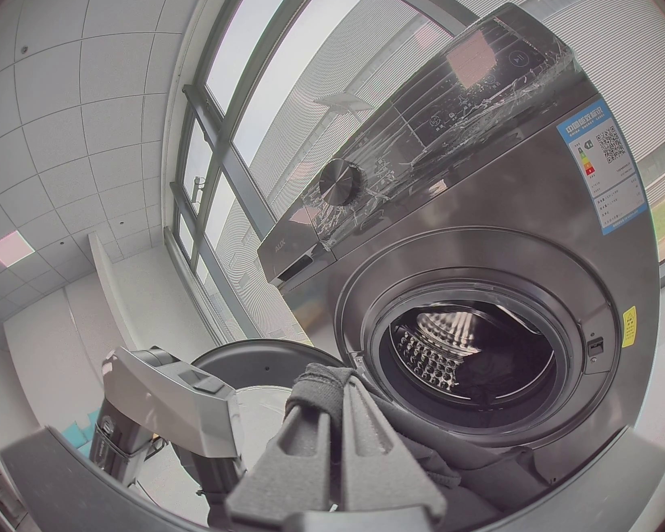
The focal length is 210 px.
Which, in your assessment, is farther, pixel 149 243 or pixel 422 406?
pixel 149 243

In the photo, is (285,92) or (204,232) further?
(204,232)

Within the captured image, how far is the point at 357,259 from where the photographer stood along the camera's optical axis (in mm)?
295

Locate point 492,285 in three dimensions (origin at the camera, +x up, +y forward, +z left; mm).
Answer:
(-22, 199, -179)

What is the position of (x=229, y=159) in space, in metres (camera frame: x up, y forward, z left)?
(0.829, 1.414, 0.800)

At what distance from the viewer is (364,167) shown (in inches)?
9.14

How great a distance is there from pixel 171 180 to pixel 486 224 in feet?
11.733

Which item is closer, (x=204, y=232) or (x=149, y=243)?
(x=204, y=232)

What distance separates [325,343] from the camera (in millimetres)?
432

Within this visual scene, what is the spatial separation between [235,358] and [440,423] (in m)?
0.410

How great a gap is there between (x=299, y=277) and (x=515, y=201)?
1.133 feet

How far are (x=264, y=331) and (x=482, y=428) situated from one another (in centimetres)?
235.3

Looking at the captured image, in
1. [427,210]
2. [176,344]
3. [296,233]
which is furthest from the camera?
[176,344]

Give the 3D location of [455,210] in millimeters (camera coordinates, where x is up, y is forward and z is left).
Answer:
(57, 193, -126)

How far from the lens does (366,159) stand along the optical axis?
0.228 metres

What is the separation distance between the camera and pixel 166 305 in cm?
315.0

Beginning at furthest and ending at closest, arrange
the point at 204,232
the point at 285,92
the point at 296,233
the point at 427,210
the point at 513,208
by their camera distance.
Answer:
the point at 204,232
the point at 285,92
the point at 296,233
the point at 427,210
the point at 513,208

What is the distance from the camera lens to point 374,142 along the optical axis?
0.216m

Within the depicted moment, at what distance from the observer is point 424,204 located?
0.209 m

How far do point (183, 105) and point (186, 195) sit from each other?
1.257 meters

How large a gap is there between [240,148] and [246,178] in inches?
10.99

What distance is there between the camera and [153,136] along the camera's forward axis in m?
1.621

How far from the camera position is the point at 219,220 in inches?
82.19
